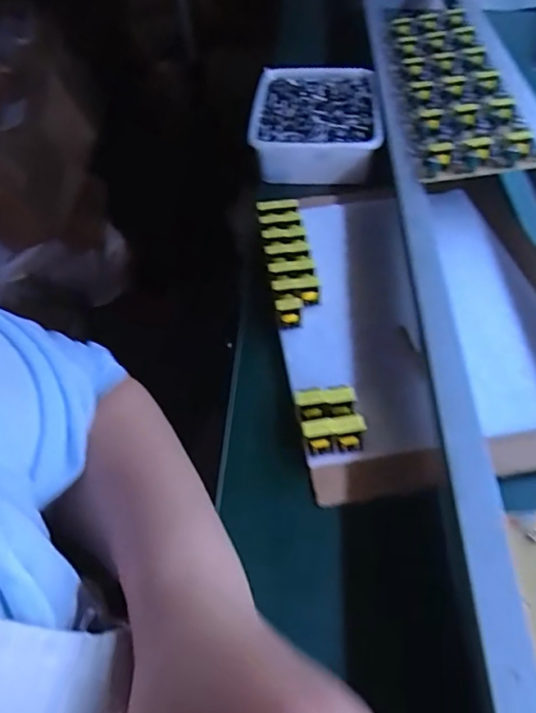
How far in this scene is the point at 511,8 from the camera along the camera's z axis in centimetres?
96.3

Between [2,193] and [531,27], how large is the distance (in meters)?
1.335

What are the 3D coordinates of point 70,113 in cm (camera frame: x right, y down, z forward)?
(-57.5, -71.1, 154.0)

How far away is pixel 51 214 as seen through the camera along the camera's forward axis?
1481mm

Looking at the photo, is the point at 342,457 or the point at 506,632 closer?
the point at 506,632

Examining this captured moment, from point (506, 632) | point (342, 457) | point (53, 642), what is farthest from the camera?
point (342, 457)

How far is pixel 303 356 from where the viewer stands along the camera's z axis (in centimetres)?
41.3

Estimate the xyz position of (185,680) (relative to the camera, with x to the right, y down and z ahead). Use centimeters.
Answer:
(-2.5, 10.0, 16.3)

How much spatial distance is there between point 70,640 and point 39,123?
1.691 metres

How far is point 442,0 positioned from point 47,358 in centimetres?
98.6

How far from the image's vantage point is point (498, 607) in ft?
0.804

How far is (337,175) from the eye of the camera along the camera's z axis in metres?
0.584

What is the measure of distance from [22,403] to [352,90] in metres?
0.576

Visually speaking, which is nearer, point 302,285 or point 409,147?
point 302,285

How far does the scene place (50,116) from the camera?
1.550m

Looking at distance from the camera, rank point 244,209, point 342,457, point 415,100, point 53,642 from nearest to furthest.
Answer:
point 53,642, point 342,457, point 415,100, point 244,209

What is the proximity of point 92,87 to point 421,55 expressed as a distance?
116.7cm

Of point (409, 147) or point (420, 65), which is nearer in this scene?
point (409, 147)

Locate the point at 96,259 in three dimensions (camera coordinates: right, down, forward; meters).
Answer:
(-0.475, -0.268, 1.461)

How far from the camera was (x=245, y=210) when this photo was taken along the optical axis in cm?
149.0

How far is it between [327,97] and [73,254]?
102.1 cm

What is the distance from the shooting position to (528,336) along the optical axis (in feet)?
1.344

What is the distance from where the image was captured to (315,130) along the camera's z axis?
23.46 inches
